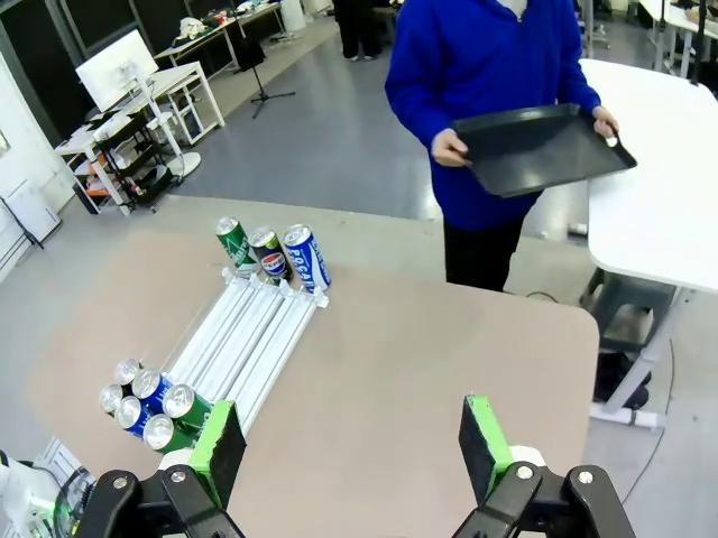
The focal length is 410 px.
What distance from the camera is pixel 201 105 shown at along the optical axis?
3.959m

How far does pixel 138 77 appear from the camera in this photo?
2.490 m

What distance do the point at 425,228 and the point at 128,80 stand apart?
241.1 cm

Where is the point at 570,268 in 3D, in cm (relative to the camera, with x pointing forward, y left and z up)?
(172.3, -97.9, 4.3)

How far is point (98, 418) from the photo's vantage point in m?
0.667

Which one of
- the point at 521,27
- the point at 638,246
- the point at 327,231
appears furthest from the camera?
the point at 327,231

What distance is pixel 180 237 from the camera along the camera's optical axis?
0.991 m

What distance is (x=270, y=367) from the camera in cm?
66.4

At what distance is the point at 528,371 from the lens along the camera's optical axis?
1.869 ft

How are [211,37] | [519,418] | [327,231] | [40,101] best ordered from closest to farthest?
[519,418] < [327,231] < [40,101] < [211,37]

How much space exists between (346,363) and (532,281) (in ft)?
4.433

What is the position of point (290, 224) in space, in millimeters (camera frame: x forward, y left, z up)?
(2332, 405, 308)

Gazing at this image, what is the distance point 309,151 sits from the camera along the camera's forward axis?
283.9cm

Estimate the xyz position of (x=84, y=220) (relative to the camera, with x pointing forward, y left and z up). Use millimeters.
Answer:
(3084, 2492, 521)

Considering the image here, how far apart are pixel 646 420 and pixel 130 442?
59.19 inches

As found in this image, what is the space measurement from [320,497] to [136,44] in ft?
10.685

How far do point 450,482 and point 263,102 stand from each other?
3938mm

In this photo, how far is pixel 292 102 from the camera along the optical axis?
353.1 centimetres

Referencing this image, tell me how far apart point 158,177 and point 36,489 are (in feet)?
8.941

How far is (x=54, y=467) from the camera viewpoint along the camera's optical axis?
2.473 feet

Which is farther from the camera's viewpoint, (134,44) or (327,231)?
(134,44)

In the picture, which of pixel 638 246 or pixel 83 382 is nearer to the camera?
pixel 638 246

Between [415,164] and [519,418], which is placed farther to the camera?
[415,164]
